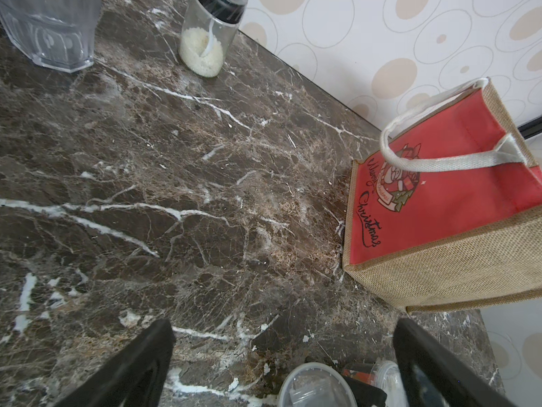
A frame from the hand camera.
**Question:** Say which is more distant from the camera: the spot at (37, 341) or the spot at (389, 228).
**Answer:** spot at (389, 228)

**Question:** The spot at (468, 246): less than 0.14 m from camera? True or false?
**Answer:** false

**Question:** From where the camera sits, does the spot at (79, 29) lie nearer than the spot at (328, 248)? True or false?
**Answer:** true

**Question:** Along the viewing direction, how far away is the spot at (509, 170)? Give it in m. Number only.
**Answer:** 0.220

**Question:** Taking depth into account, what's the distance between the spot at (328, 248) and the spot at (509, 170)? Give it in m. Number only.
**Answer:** 0.234

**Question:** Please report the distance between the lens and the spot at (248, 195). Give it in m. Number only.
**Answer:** 0.322

